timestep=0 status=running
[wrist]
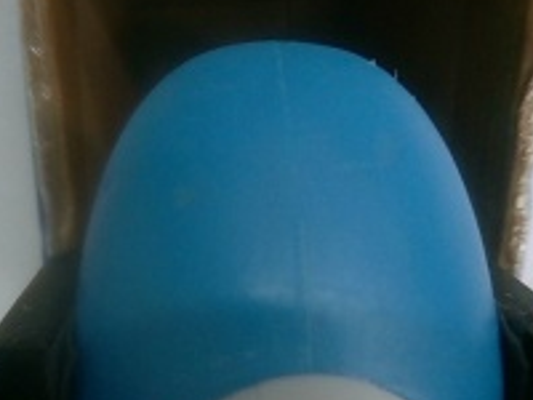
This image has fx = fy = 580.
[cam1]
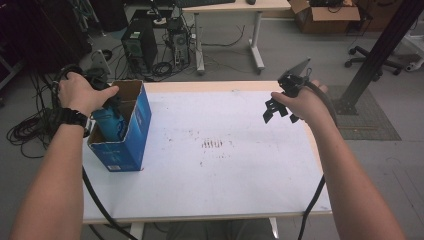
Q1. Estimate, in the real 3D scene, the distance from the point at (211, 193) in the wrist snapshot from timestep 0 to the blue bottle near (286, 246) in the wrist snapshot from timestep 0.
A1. about 0.012 m

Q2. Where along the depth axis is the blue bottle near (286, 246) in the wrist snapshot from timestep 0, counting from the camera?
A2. about 0.073 m

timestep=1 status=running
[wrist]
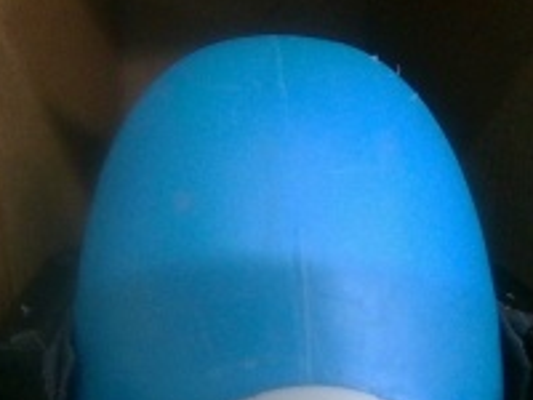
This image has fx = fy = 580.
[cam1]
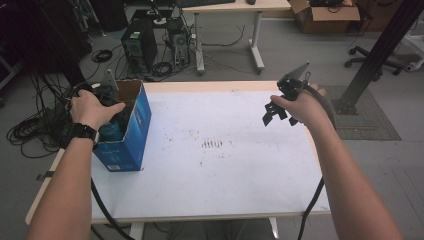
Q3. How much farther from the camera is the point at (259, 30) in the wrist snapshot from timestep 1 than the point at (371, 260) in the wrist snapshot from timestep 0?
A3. 0.148 m

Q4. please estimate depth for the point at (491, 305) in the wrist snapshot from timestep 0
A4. about 0.084 m

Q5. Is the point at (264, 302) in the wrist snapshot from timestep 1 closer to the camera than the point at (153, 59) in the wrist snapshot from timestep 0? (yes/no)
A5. yes

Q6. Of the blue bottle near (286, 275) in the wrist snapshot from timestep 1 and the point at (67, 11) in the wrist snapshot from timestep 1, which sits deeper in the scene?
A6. the point at (67, 11) in the wrist snapshot from timestep 1

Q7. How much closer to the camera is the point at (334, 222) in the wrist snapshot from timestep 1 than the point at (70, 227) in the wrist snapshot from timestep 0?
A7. 0.043 m

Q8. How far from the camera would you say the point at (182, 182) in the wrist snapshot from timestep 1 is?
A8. about 0.076 m

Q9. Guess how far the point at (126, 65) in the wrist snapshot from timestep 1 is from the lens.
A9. about 0.218 m

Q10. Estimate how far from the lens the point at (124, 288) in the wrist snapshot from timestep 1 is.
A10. about 0.074 m

